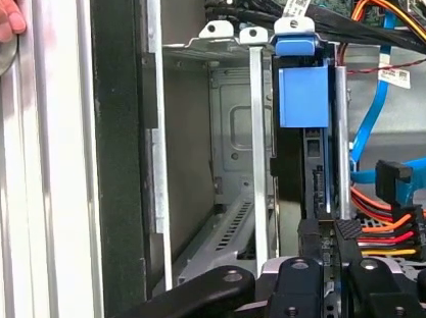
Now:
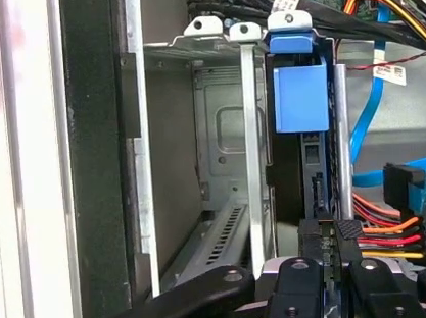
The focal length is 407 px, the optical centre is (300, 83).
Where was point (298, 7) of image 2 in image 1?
[307, 13]
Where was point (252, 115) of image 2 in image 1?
[259, 112]
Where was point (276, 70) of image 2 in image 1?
[281, 71]
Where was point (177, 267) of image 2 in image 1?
[189, 253]
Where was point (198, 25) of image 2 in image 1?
[212, 29]
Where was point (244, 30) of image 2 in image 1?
[253, 33]
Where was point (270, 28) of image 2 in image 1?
[276, 32]
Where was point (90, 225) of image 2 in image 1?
[111, 206]
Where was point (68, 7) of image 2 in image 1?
[98, 11]
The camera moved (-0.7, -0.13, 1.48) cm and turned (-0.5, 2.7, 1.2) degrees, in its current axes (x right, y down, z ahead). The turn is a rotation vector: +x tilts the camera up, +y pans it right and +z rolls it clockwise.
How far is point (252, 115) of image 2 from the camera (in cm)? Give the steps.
Same point in image 1: (259, 112)
Lens distortion: small
With the camera's turn undone = (259, 112) rotated by (0.5, -2.7, -1.2) degrees = (240, 110)
Disparity in x = 240 - 252 = -12 px
Pixels from centre = 240 - 300 = -60 px
Depth = (focal length × move right - pixels from centre × move ahead) / disparity = (407 × (-0.7) - (-60) × 1.48) / (-12) = (-284.9 - (-88.8)) / (-12) = -196.1 / (-12) = 16.3 cm
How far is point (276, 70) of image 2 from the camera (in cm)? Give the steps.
Same point in image 1: (281, 71)
Lens distortion: small
With the camera's turn undone = (281, 71) rotated by (0.5, -2.7, -1.2) degrees = (261, 68)
Disparity in x = 261 - 276 = -15 px
Pixels from centre = 261 - 300 = -39 px
Depth = (focal length × move right - pixels from centre × move ahead) / disparity = (407 × (-0.7) - (-39) × 1.48) / (-15) = (-284.9 - (-57.72)) / (-15) = -227.18 / (-15) = 15.1 cm
